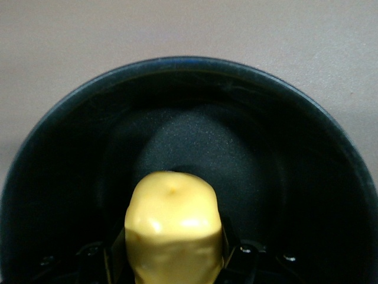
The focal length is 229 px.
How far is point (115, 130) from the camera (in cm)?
16.9
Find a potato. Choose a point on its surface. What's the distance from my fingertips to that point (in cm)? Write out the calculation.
Where the fingertips would meet: pixel (175, 226), depth ≈ 16.4 cm
Potato: pixel (173, 228), depth ≈ 13.3 cm
Forward = object depth − fingertip depth = 13.3 − 16.4 = -3.1 cm
Right of the fingertips ≈ 0.1 cm
Down from the fingertips ≈ -1.0 cm
Distance = √(forward² + right² + down²) = √((-3.1)² + 0.1² + (-1.0)²) = 3.3 cm
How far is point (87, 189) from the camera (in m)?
0.164
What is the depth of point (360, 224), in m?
0.103
